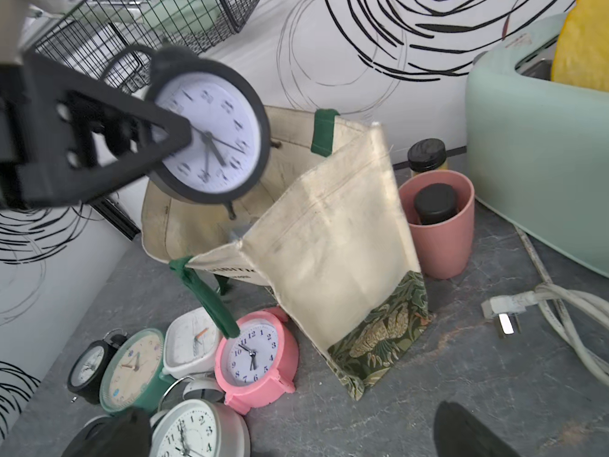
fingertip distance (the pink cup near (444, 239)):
267 millimeters
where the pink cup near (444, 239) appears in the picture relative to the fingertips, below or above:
above
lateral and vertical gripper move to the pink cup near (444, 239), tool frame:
right: 152 millimeters, down: 44 millimeters
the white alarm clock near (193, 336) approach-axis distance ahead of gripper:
290 millimeters
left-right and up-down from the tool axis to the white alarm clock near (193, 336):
left: 151 millimeters, down: 231 millimeters
